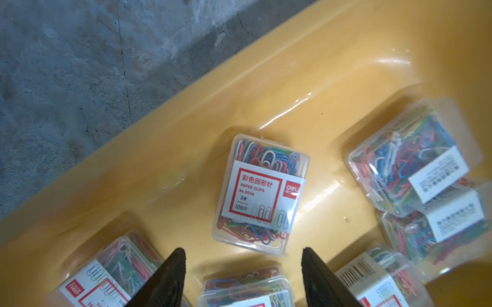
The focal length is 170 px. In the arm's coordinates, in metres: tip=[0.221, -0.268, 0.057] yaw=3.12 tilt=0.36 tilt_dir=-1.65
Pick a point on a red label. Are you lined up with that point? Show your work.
Red label: pixel (293, 188)
Going straight down, the gripper lands at: (242, 233)
Error right in the image ≈ 0.033 m
Error up in the image ≈ 0.029 m
Image right, in the arm's axes = (cos(yaw), sin(yaw)) = (cos(3.12), sin(3.12)) = (-1.000, 0.022)
Image up, in the arm's axes = (-sin(yaw), cos(yaw)) = (-0.022, -1.000)
Move = error right · image right + error up · image up = 0.033 · (-1.000, 0.022) + 0.029 · (-0.022, -1.000) = (-0.034, -0.028) m
Goal = tip + move = (0.221, -0.268) + (-0.034, -0.028) = (0.187, -0.296) m
Distance to move = √((-0.034)² + (-0.028)²) = 0.044 m
Lined up (within 0.02 m)? 0.044 ≥ 0.02, so no
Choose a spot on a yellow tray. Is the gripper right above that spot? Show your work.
Yellow tray: pixel (316, 85)
Going straight down, the gripper lands at: (242, 233)
Error right in the image ≈ 0.055 m
Error up in the image ≈ 0.094 m
Image right, in the arm's axes = (cos(yaw), sin(yaw)) = (cos(3.12), sin(3.12)) = (-1.000, 0.022)
Image up, in the arm's axes = (-sin(yaw), cos(yaw)) = (-0.022, -1.000)
Move = error right · image right + error up · image up = 0.055 · (-1.000, 0.022) + 0.094 · (-0.022, -1.000) = (-0.057, -0.093) m
Goal = tip + move = (0.221, -0.268) + (-0.057, -0.093) = (0.164, -0.361) m
Distance to move = √((-0.057)² + (-0.093)²) = 0.109 m
Lined up (within 0.02 m)? 0.109 ≥ 0.02, so no
